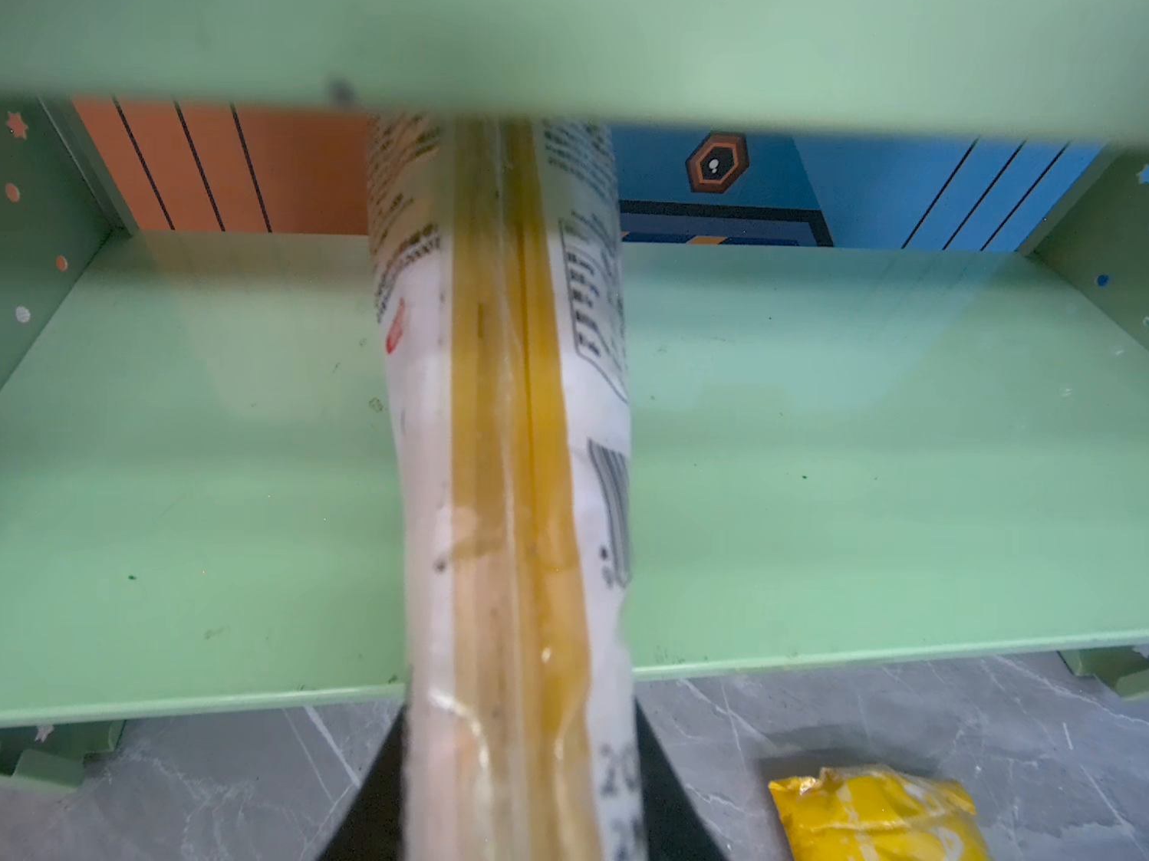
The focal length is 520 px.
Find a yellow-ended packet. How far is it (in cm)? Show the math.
Location: (853, 814)
Edges: (779, 813), (974, 813)
Apparent size = 974 - 779 = 195 px
Actual size: about 8.6 cm
Depth = focal length * actual size / apparent size = 520 * 8.6 / 195 = 22.9 cm
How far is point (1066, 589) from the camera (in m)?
0.171
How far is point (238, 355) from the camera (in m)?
0.205
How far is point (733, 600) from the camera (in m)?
0.160
